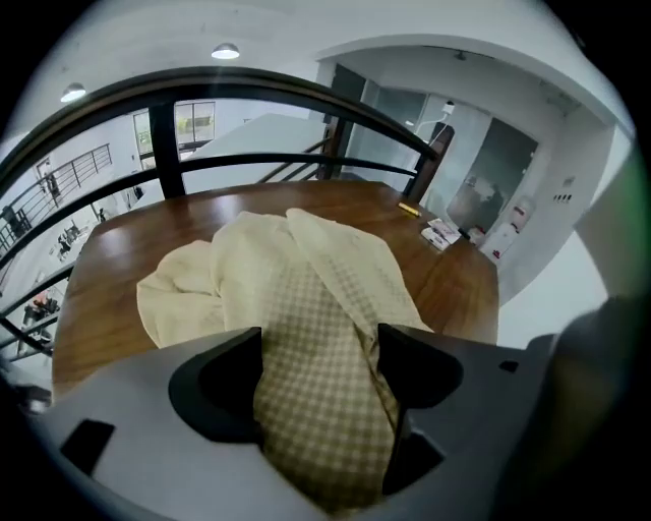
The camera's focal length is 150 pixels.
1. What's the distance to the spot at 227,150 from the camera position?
Approximately 1.220 m
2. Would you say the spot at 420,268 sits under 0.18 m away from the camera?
No
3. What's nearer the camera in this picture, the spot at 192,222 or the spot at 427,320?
The spot at 427,320
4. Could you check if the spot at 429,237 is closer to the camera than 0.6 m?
Yes
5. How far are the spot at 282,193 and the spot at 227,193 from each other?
Approximately 0.127 m
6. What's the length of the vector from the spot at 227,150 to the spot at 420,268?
Approximately 1.863 m
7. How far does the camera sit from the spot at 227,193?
Approximately 0.298 m
